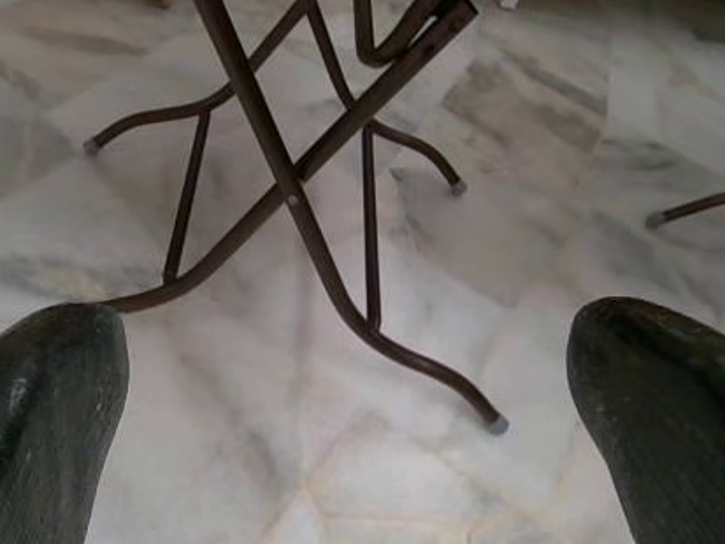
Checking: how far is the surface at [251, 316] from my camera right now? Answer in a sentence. The scene depth at the surface at [251, 316] is 100.4 cm.
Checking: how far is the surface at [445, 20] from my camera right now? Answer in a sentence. The scene depth at the surface at [445, 20] is 54.5 cm.
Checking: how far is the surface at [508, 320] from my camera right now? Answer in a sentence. The scene depth at the surface at [508, 320] is 110.3 cm.
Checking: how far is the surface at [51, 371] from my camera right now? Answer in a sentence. The scene depth at the surface at [51, 371] is 7.1 cm.
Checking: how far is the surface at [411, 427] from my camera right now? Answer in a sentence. The scene depth at the surface at [411, 427] is 94.0 cm.
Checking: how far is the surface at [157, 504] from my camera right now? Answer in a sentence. The scene depth at the surface at [157, 504] is 80.0 cm.
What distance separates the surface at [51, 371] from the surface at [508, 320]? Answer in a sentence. A string stretched from the surface at [51, 371] to the surface at [508, 320] would measure 106.4 cm.
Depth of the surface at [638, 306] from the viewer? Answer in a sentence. Measured from the camera, the surface at [638, 306] is 9.6 cm away.
